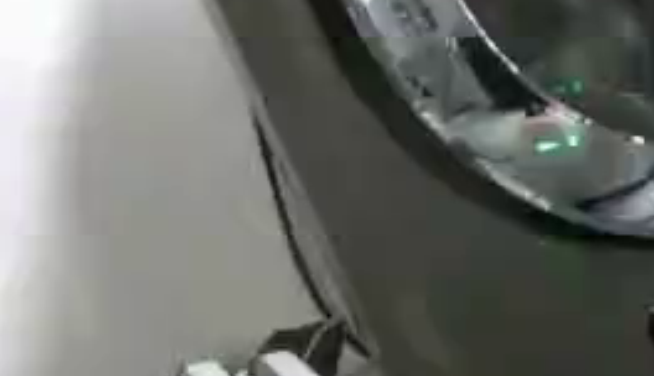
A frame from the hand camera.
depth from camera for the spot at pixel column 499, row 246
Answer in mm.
Approximately 570 millimeters.
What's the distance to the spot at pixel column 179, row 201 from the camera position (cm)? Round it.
Its depth is about 126 centimeters.
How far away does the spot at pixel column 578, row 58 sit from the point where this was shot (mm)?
Somewhere near 574 millimeters.
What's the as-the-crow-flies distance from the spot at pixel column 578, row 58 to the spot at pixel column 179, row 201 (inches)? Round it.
I get 31 inches.
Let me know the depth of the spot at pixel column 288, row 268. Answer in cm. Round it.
That's 127 centimeters.
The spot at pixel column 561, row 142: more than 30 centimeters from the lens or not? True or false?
True
